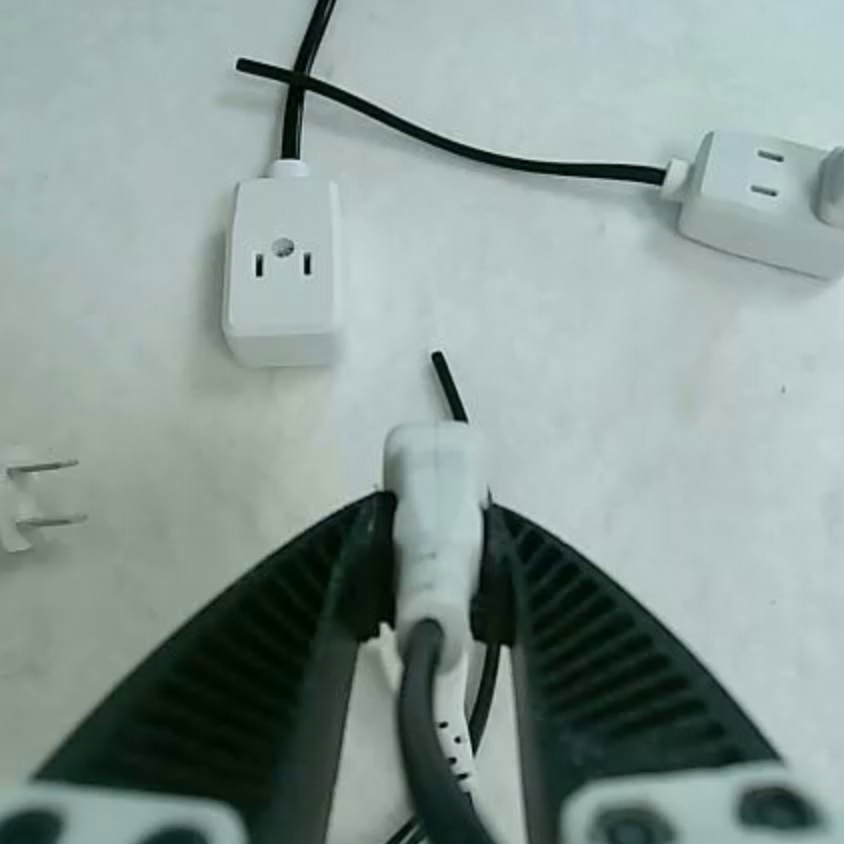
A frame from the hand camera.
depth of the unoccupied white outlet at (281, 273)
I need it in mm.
It's 229 mm away.
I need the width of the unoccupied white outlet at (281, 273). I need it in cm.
It's about 2.8 cm across.
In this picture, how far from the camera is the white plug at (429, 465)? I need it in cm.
Maybe 13.7 cm.
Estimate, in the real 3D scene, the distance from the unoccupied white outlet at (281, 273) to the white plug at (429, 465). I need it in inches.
Estimated: 4.3 in.
